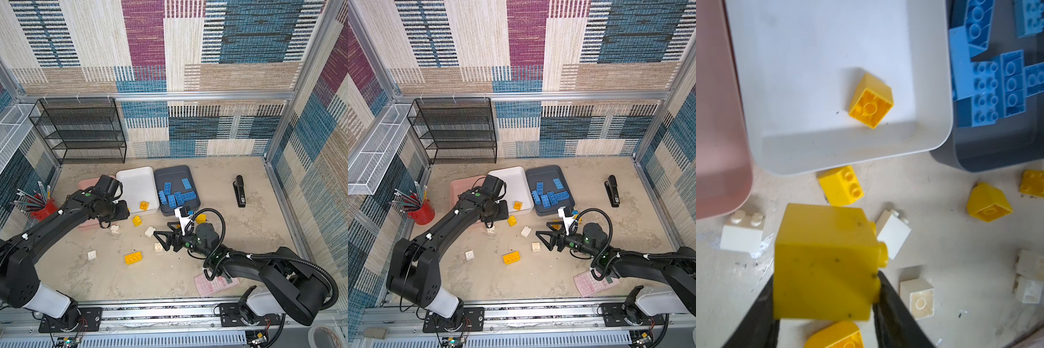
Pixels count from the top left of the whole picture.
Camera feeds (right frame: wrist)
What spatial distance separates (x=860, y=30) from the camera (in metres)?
0.197

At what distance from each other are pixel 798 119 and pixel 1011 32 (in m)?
0.285

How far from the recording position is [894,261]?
248mm

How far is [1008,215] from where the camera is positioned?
0.320 m

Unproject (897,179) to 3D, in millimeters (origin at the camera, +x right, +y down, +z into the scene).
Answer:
(27, 5, 237)

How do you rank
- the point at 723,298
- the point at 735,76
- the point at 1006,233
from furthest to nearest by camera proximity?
the point at 1006,233 → the point at 723,298 → the point at 735,76

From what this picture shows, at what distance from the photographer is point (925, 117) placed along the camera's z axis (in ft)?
0.745

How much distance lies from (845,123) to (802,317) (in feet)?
0.535

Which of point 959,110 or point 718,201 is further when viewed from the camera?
point 959,110

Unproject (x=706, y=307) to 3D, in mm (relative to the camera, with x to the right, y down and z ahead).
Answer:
(-157, 122, 161)

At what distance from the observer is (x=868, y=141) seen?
21.1 cm

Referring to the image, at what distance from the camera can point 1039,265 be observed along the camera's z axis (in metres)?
0.319

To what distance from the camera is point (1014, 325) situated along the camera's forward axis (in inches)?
13.76

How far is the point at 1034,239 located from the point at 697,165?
0.444 m

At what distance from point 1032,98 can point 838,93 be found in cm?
26.7

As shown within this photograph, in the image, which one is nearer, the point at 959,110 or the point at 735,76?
the point at 735,76

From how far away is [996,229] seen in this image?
31.3cm
